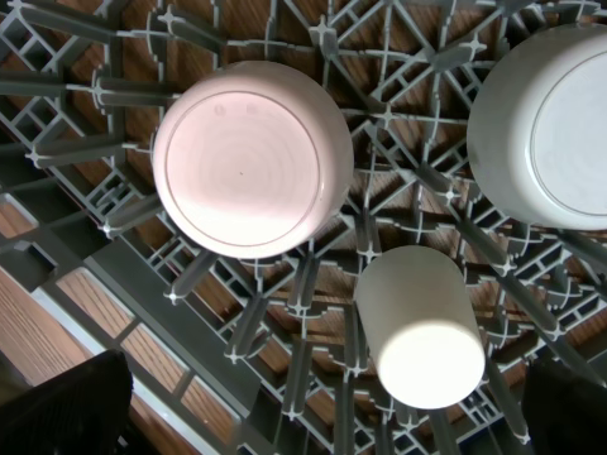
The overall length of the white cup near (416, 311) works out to 0.102 metres.
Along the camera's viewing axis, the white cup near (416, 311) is 0.216 metres out.
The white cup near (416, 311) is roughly 0.061 metres across.
